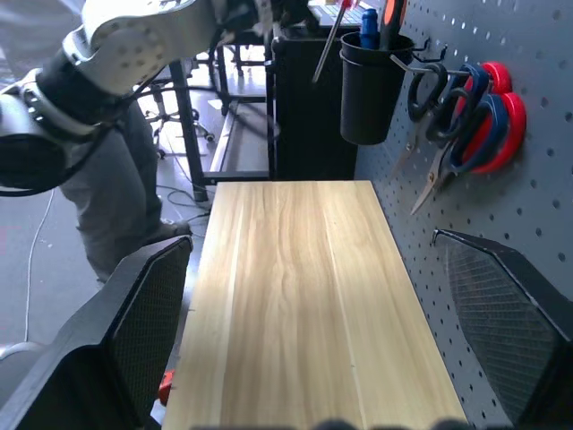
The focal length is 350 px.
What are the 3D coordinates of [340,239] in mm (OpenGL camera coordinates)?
(86, -35, -530)

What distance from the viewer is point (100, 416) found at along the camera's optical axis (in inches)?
2.47

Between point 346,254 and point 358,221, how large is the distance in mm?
82

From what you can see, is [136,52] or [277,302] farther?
[277,302]

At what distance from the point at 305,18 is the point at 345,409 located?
358mm

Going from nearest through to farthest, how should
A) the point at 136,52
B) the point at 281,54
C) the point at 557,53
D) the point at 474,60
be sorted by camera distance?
the point at 557,53, the point at 136,52, the point at 474,60, the point at 281,54

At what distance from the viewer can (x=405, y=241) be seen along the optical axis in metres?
0.484

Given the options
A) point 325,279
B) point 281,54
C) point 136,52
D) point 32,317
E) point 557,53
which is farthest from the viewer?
point 32,317

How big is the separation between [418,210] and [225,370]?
29.0 centimetres

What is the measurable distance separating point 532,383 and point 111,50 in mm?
301

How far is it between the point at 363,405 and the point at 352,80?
338mm

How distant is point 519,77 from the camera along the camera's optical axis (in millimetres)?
247

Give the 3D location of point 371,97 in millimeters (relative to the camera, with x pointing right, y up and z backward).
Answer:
(99, 134, -396)

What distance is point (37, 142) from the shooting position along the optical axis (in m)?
0.288

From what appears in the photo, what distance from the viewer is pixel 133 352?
0.221ft

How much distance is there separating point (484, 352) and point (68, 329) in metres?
0.088

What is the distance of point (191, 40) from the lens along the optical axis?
0.894ft

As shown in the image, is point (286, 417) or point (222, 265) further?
point (222, 265)

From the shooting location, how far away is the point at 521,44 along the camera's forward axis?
0.245m

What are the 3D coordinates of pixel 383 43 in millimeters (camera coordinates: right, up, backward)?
(111, 191, -386)

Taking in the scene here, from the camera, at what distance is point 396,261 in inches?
19.45

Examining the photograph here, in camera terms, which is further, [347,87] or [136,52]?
[347,87]

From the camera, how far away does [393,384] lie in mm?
354
